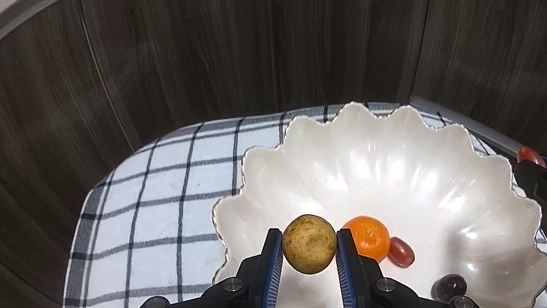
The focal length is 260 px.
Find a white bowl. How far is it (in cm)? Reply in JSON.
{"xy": [449, 200], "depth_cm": 25.3}
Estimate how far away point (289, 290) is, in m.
0.195
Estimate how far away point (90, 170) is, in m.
0.357
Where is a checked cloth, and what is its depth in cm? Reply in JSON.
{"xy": [144, 240], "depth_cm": 22.8}
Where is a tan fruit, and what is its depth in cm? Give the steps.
Location: (308, 241)
Edge pixels: (291, 265), (327, 222)
Apparent size = √((327 - 291)² + (265 - 222)²) = 56 px
True size ≈ 2.5 cm
Distance from the camera = focal length × true size / apparent size = 260 × 2.5 / 56 = 11.6 cm
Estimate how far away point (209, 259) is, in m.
0.222
